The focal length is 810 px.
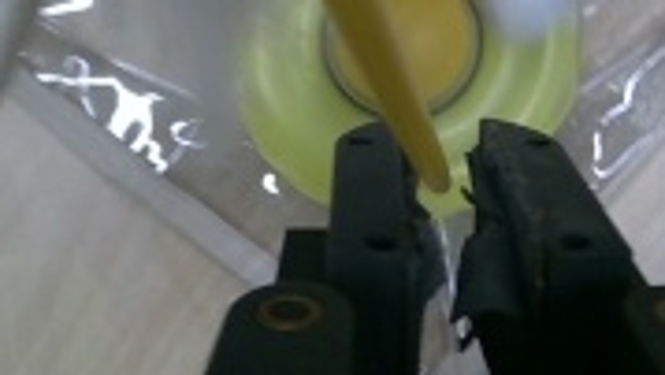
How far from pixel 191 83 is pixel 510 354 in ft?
0.592

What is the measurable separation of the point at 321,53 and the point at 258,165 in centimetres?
6.4

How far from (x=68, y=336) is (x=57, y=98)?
7.3 cm

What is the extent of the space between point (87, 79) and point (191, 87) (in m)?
0.032

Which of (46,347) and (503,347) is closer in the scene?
(503,347)

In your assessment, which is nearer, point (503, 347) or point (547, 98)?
point (503, 347)

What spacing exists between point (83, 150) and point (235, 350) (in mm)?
196

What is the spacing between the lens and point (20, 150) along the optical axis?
25.2cm

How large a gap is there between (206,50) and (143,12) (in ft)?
0.074

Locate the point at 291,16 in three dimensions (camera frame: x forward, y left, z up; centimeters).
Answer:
(19.1, 1.0, 4.1)

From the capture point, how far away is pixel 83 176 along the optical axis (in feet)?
0.823

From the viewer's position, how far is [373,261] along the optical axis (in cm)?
8.1

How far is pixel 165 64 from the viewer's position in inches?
9.72

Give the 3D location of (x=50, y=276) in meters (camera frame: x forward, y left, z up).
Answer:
(0.253, 0.086, -0.027)

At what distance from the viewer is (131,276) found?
0.825 ft

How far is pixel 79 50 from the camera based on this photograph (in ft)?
0.814

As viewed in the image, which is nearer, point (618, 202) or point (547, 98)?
point (547, 98)

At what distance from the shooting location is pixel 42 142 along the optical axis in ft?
0.824

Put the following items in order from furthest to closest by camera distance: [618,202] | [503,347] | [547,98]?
[618,202] → [547,98] → [503,347]

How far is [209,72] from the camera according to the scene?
0.246m

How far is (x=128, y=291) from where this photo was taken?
25.2 cm

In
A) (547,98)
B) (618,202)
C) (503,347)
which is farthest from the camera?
(618,202)

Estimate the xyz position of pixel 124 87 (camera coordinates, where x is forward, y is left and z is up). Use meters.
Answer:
(0.248, 0.063, 0.031)
